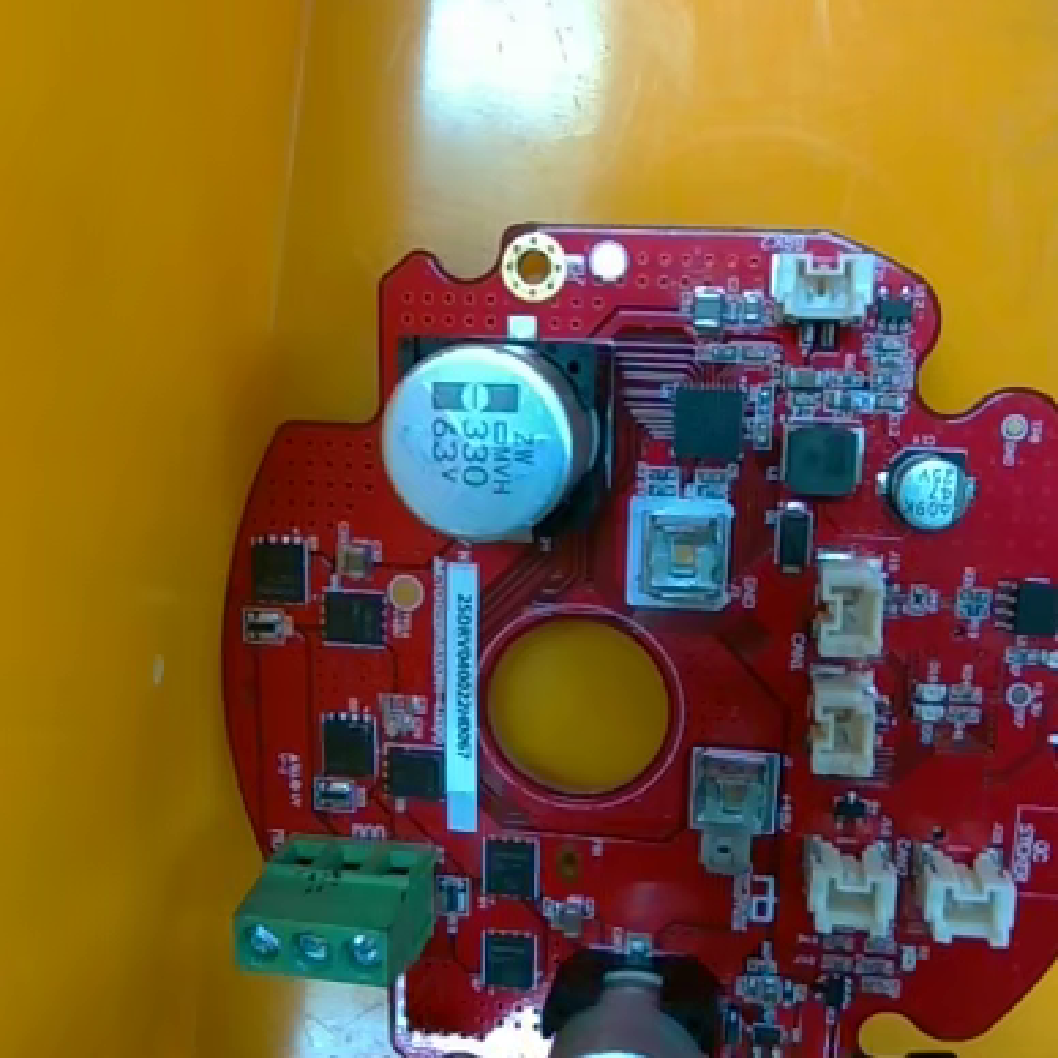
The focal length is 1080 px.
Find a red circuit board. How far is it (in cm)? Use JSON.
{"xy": [969, 729], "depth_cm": 10.2}
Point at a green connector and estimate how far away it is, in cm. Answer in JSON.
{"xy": [312, 903], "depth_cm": 10.1}
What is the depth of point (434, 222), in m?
0.103
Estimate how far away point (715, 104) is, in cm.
10.2
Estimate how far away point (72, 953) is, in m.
0.090
